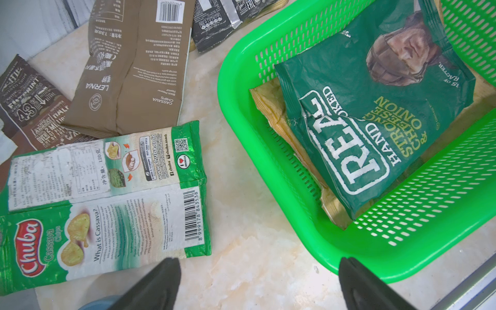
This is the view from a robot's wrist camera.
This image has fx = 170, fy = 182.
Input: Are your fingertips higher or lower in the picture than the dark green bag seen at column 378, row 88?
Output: In the picture, the fingertips appear lower than the dark green bag seen at column 378, row 88.
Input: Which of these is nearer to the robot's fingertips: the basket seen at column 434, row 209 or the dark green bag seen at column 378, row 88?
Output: Considering the basket seen at column 434, row 209 and the dark green bag, the one nearest the gripper tips turns out to be the basket.
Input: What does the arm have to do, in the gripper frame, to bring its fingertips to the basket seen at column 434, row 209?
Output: The fingertips will meet the basket seen at column 434, row 209 after a gripper-frame move of 17.5 cm to the right, 2.4 cm down and 6.7 cm forward.
